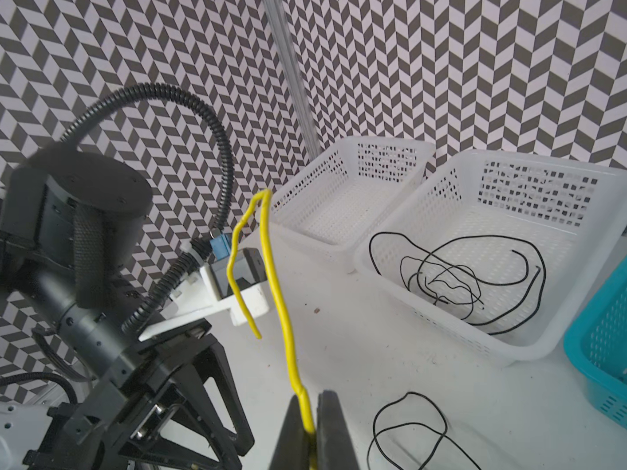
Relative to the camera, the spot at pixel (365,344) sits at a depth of 19.5 inches.
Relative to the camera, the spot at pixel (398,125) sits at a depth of 26.5 inches.
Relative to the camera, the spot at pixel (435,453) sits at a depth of 14.2 inches.
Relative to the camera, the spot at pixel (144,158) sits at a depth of 24.3 inches.
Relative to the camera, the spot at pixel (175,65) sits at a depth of 24.1 inches.
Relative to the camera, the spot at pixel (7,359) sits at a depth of 21.8 inches.
